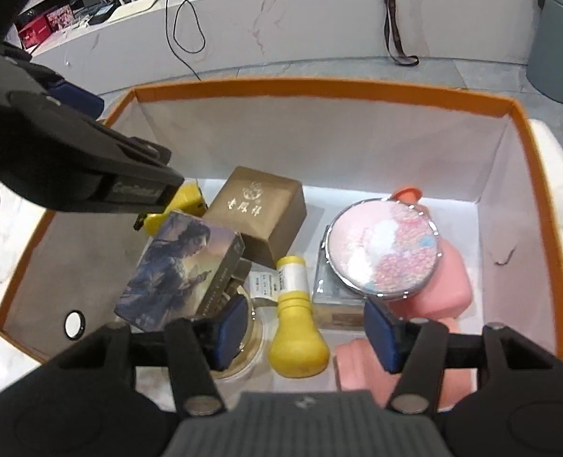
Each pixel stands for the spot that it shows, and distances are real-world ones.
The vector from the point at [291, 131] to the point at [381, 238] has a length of 109mm.
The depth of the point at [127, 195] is 115mm.
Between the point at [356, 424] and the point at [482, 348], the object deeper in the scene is the point at [482, 348].
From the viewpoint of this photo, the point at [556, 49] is 784mm away.
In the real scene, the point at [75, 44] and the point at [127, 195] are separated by 1455mm, point to point.
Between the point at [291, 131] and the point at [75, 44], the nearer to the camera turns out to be the point at [291, 131].
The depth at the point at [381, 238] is 209mm.
